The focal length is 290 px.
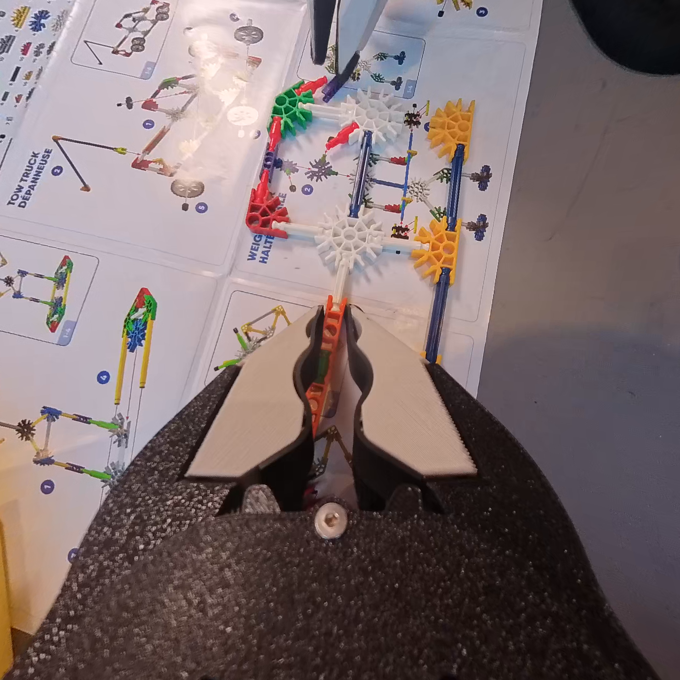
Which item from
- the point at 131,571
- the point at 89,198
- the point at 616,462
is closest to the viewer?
the point at 131,571

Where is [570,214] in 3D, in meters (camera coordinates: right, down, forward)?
(0.129, -0.070, 0.160)

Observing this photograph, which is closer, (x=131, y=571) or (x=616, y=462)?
(x=131, y=571)

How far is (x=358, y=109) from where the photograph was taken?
0.552ft

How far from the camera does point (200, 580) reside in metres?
0.045

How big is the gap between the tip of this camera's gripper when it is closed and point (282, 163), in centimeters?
9.7

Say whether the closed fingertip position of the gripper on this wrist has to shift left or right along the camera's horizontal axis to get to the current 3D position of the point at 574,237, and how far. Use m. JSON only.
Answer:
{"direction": "right", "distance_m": 0.130}

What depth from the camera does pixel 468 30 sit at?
180 mm

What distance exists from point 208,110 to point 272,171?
0.060 metres

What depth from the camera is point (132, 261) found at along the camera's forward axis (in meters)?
0.160

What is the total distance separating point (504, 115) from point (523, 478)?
205mm

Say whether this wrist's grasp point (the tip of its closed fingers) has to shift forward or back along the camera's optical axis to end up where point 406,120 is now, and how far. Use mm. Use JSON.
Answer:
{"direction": "forward", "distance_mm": 19}

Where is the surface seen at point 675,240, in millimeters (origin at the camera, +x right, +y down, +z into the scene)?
(184, -54, 156)

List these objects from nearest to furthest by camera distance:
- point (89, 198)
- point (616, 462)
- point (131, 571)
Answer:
point (131, 571) < point (616, 462) < point (89, 198)

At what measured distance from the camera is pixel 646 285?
0.502ft

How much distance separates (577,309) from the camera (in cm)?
15.2

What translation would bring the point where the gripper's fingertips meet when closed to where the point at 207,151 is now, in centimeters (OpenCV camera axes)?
(-7.9, -9.8, 1.8)

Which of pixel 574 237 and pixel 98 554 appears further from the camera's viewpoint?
pixel 574 237

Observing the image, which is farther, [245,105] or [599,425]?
[245,105]

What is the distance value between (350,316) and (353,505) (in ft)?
0.301

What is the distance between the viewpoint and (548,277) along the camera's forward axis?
0.509ft

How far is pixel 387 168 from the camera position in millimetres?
167

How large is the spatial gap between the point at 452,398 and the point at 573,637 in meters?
0.050

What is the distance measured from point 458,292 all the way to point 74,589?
16.6 centimetres

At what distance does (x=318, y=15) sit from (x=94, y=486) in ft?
0.881

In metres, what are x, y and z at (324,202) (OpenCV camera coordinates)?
(-0.009, -0.080, 0.165)

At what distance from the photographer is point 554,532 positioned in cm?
5.4
